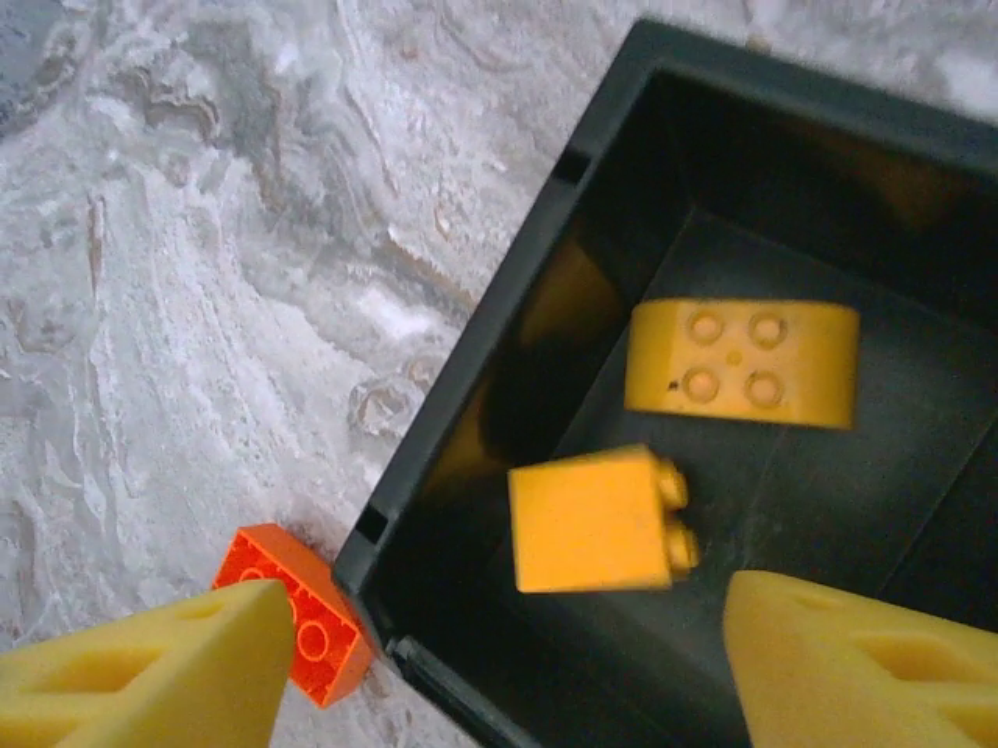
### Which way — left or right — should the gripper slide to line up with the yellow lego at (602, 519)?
Right.

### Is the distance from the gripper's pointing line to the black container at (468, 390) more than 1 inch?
No.

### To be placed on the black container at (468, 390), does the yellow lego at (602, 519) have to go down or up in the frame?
Up.

